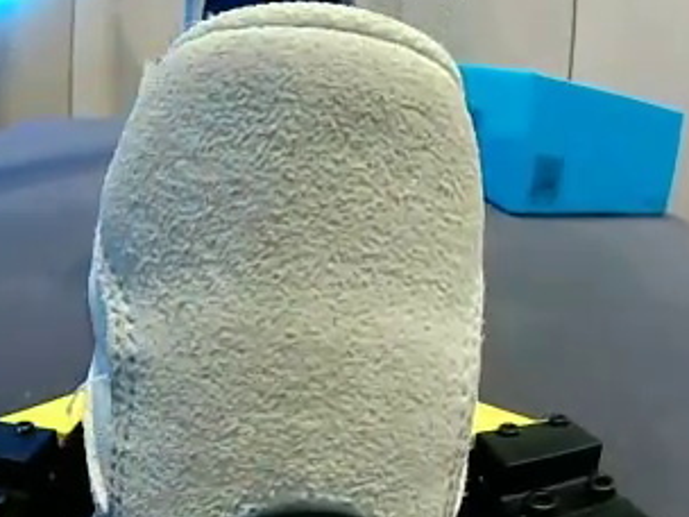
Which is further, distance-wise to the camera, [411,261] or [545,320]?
[545,320]

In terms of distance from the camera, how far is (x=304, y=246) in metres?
0.069

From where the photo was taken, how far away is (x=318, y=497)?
65 mm

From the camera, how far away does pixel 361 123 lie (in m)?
0.070

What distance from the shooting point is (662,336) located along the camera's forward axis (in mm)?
252

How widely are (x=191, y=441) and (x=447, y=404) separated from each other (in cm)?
4.0

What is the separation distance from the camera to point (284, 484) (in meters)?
0.065

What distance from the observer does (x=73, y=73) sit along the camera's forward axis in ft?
5.330

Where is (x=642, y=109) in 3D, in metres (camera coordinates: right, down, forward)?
(0.362, -0.162, 0.468)

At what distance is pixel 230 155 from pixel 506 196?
443 millimetres

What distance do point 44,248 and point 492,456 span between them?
0.289 meters

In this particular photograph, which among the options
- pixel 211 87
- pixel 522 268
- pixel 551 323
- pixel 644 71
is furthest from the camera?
pixel 644 71

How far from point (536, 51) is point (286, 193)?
212.5cm

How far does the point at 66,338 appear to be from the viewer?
18.6 cm

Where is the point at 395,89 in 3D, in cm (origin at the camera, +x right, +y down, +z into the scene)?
(0.9, -2.6, 7.2)

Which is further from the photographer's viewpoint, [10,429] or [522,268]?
[522,268]

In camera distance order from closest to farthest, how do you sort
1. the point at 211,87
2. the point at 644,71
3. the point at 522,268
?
1. the point at 211,87
2. the point at 522,268
3. the point at 644,71

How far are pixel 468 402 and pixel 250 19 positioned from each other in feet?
0.243

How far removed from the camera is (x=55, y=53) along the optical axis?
5.081 ft

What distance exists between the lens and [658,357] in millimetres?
231

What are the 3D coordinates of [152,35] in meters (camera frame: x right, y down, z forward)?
(-0.693, -0.829, 1.526)

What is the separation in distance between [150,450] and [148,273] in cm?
2.8
